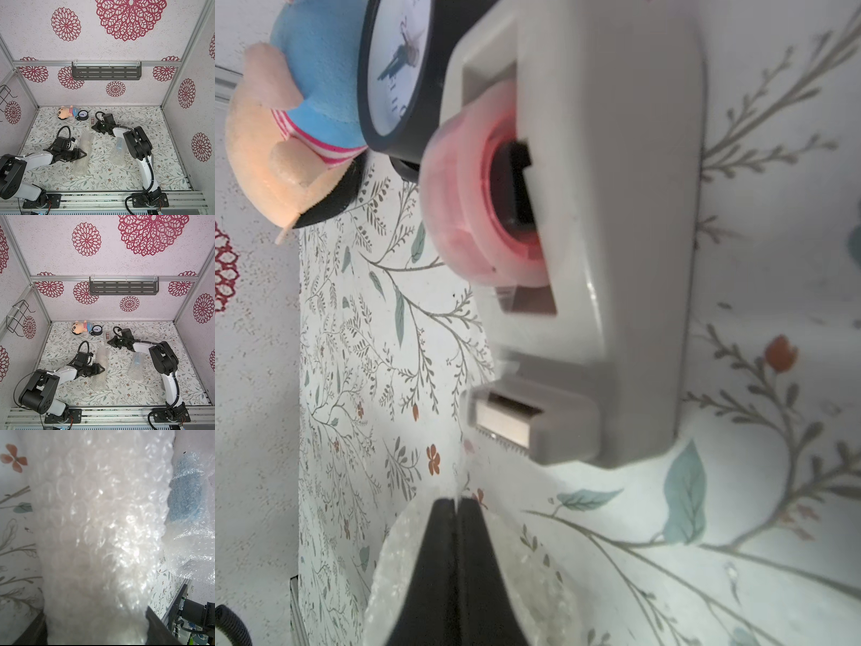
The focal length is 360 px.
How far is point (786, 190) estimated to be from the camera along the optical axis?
9.7 centimetres

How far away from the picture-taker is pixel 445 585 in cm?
6.5

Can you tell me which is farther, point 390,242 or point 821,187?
point 390,242

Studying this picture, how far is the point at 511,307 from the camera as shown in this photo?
11.1cm

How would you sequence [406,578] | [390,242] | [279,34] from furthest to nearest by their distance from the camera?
1. [390,242]
2. [279,34]
3. [406,578]

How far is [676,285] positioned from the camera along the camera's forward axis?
105 millimetres

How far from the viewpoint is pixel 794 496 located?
9.8 centimetres

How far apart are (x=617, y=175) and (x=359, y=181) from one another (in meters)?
0.275

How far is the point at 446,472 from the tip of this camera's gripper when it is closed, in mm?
114

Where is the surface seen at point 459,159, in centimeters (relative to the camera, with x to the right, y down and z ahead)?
(-1.8, -3.4, 7.9)

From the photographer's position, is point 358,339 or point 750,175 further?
point 358,339

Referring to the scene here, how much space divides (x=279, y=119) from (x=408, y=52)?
0.105 metres

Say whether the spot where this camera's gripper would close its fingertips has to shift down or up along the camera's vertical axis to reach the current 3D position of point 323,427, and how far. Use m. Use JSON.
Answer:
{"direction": "down", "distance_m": 0.068}

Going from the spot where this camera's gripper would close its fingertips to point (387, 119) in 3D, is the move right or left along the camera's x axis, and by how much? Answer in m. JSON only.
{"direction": "left", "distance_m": 0.056}

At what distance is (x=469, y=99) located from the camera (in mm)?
100

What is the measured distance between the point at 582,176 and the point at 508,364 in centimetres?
6.1

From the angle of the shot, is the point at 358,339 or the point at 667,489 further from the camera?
the point at 358,339

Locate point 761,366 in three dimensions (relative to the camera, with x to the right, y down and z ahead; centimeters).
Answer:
(5.1, 1.0, 10.1)

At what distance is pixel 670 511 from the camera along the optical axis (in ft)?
0.382

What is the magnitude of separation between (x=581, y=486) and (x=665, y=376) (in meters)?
0.055

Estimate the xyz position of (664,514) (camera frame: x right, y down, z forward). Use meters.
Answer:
(0.035, 0.052, 0.118)

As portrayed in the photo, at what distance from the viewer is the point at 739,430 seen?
0.344ft

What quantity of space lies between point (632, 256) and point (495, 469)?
0.386 ft

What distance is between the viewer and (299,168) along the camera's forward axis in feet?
0.629

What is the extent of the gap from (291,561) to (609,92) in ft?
2.556

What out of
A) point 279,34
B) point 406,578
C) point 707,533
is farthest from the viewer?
point 279,34

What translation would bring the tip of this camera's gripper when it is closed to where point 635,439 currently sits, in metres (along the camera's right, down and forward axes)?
(0.045, -0.021, 0.010)
